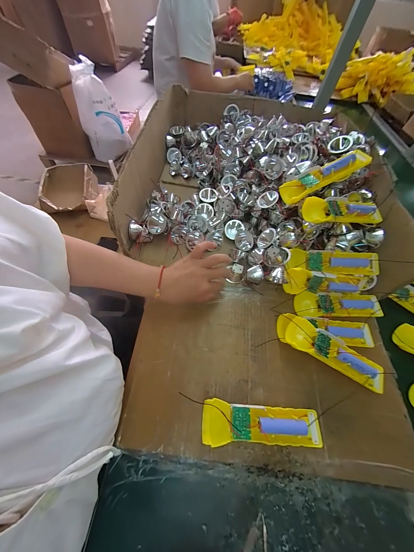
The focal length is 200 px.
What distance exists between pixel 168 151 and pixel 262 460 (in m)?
0.703

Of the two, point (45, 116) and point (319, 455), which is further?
point (45, 116)

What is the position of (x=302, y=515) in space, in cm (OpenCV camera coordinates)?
(11.6, 29.0, 23.7)

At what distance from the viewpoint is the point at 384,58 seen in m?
0.746

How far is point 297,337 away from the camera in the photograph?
1.041 ft

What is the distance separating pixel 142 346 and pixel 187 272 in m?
0.151

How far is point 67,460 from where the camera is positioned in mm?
164

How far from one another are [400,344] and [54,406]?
485mm

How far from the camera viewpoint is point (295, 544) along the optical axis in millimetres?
224

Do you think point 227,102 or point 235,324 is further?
point 227,102

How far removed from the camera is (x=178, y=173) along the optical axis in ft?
1.783

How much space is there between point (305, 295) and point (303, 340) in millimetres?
87

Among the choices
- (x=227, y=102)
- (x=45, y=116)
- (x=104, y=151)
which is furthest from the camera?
(x=104, y=151)

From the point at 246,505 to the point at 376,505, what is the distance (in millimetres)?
158

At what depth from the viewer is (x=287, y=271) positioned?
0.348m

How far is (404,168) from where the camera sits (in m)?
0.669

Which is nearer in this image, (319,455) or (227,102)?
(319,455)

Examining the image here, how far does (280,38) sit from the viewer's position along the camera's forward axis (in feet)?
3.407

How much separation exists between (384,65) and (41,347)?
133.7 centimetres

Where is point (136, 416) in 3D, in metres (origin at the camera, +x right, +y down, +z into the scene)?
(-0.104, 0.207, 0.288)

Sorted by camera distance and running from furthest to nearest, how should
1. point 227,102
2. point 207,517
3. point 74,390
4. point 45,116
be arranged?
point 45,116 → point 227,102 → point 207,517 → point 74,390

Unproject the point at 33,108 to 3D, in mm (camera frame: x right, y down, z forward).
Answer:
(-962, -930, 1085)

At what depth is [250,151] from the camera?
1.615 feet
